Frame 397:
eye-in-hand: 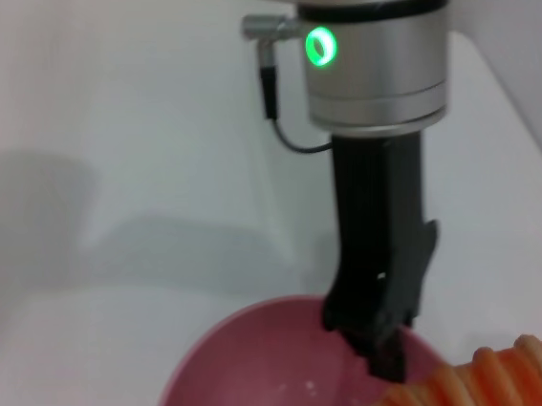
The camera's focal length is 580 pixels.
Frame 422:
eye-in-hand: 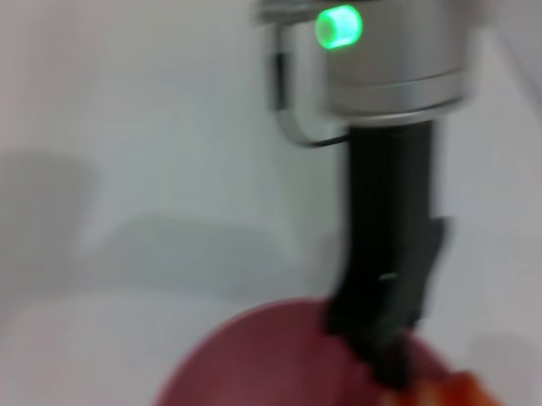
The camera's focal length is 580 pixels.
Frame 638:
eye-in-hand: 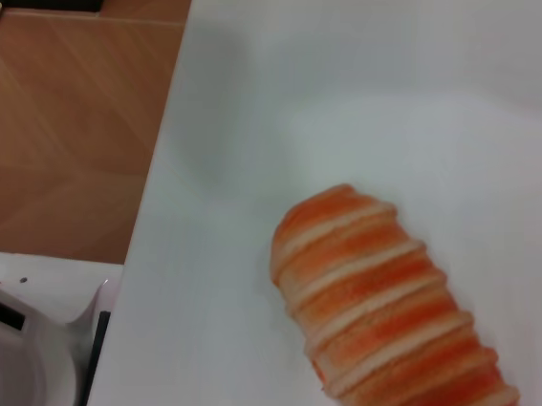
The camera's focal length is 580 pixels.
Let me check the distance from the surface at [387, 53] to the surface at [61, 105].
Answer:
roughly 43.3 in
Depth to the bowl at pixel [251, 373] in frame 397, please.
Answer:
roughly 14.0 in
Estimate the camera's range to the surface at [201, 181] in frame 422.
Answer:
roughly 18.2 in
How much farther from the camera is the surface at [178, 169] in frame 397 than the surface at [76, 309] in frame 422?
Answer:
4.1 in
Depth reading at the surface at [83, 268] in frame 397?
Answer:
roughly 15.4 in
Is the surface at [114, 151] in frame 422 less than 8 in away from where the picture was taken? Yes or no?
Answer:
no
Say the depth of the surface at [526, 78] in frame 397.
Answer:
roughly 26.4 in
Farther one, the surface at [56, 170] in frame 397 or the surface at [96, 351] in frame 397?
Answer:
the surface at [56, 170] in frame 397
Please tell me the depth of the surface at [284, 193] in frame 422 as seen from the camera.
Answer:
roughly 18.7 in
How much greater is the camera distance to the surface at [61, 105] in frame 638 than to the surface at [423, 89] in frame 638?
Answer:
roughly 38.4 in
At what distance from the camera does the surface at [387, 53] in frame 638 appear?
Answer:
roughly 12.3 in
